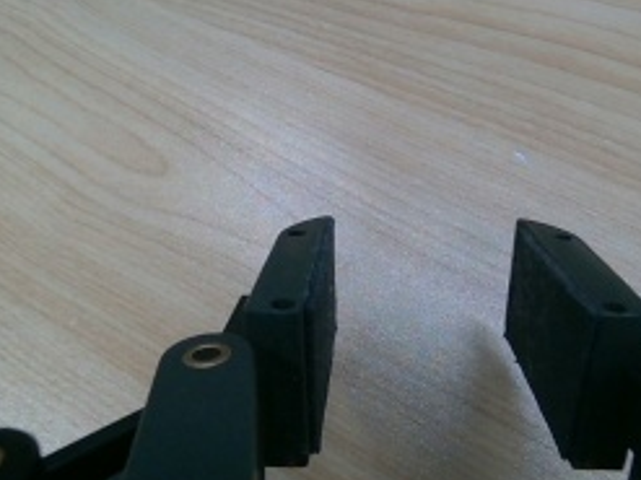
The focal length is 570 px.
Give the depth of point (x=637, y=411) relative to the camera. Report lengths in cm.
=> 6.7 centimetres.
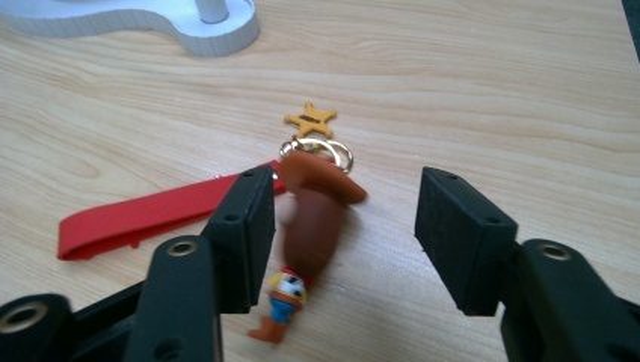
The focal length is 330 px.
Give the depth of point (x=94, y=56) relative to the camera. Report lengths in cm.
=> 23.0 centimetres.
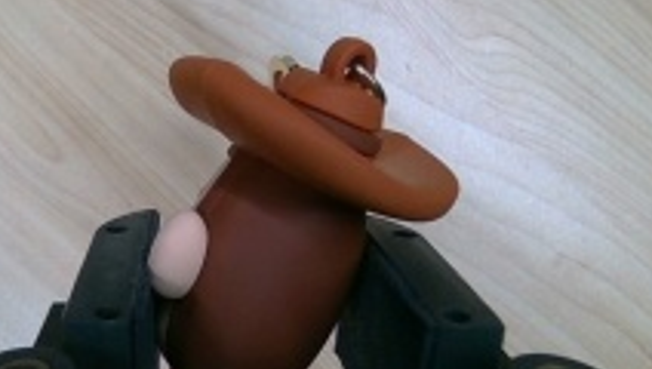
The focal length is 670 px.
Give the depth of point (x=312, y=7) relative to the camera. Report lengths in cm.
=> 28.6 centimetres.
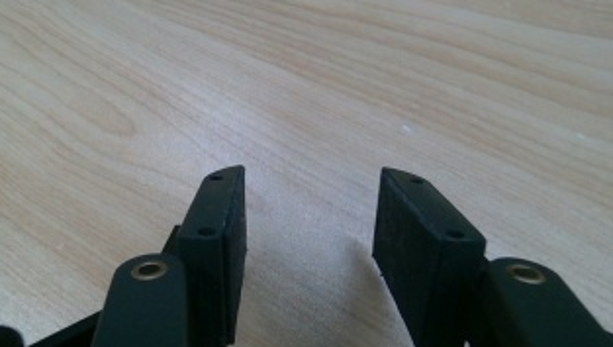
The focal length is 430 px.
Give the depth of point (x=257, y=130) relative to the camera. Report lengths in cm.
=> 13.5 centimetres.
